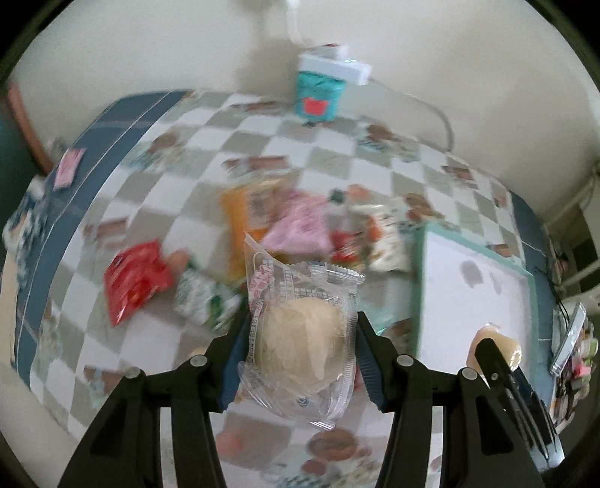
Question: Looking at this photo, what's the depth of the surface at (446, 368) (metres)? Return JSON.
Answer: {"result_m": 0.215}

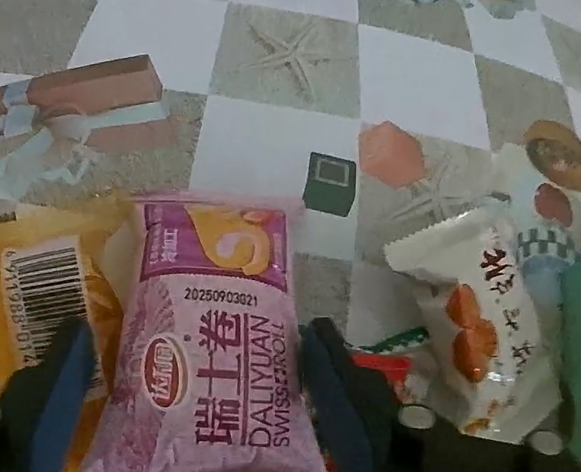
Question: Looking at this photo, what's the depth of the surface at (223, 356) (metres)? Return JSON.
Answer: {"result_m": 0.111}

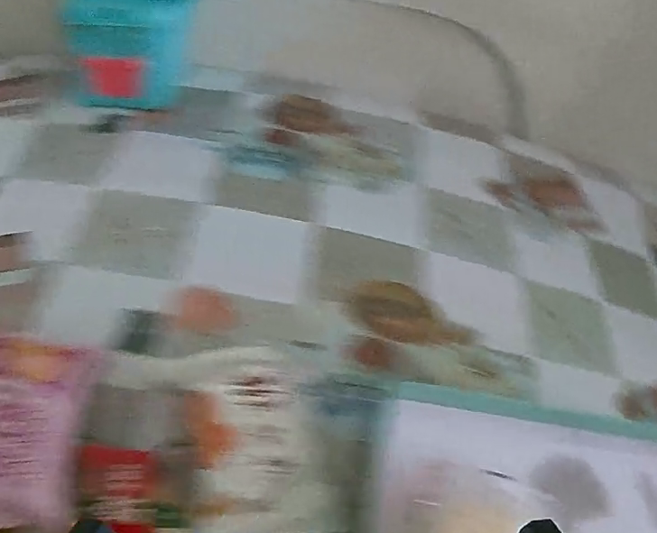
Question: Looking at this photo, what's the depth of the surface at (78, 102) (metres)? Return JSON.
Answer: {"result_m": 0.366}

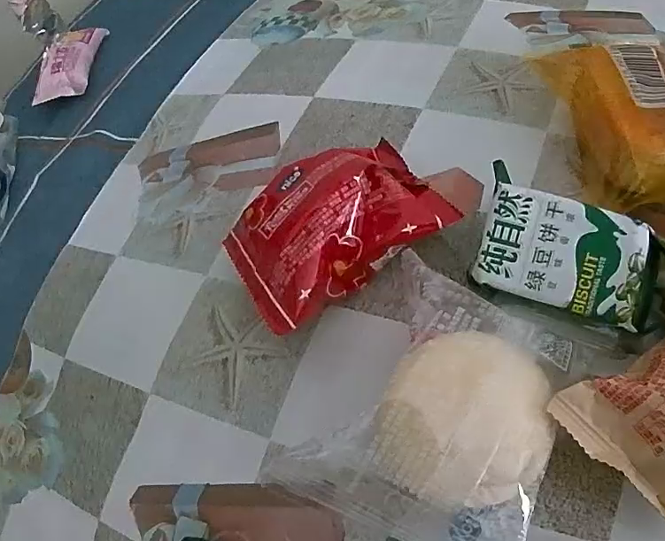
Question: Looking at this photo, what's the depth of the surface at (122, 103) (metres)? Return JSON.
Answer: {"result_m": 0.378}

